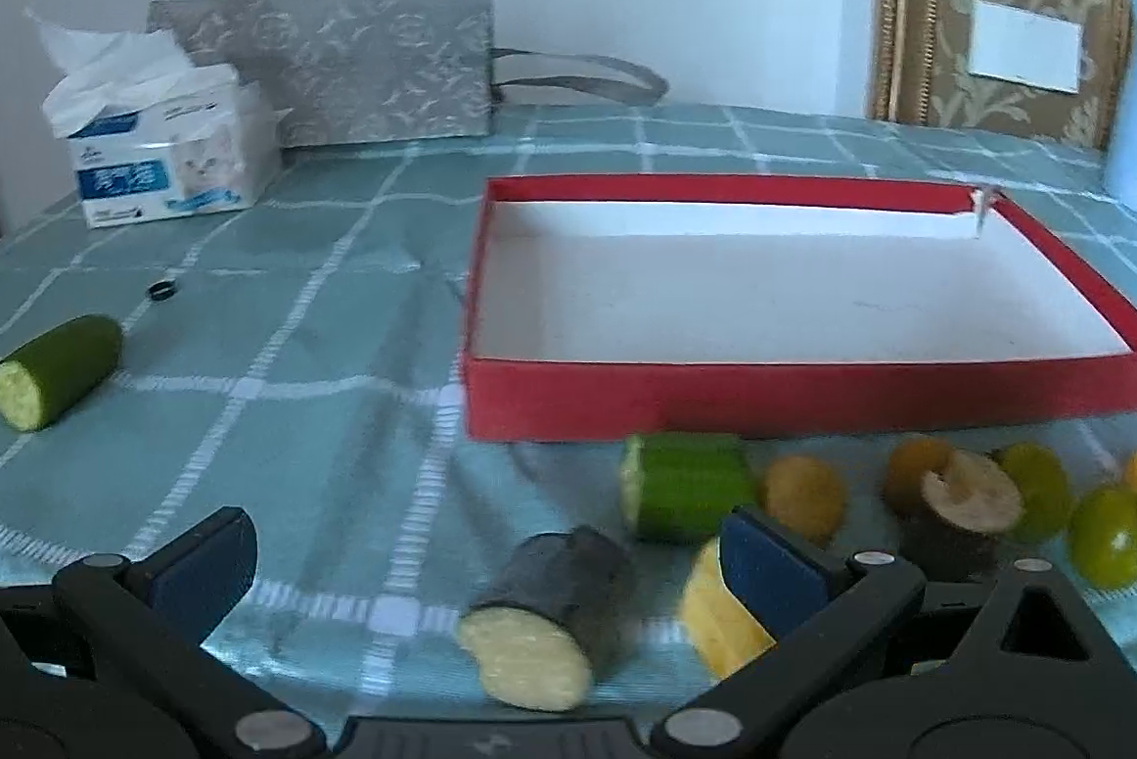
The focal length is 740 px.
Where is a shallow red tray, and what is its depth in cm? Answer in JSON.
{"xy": [792, 387], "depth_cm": 23.3}
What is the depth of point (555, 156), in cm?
53.8
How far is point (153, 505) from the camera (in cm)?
23.1
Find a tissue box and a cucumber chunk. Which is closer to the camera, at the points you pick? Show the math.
Tissue box: at (165, 157), depth ~ 44.3 cm
Cucumber chunk: at (684, 500), depth ~ 19.4 cm
Compare the depths: 19.4 < 44.3
Closer: cucumber chunk
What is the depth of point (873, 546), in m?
0.202
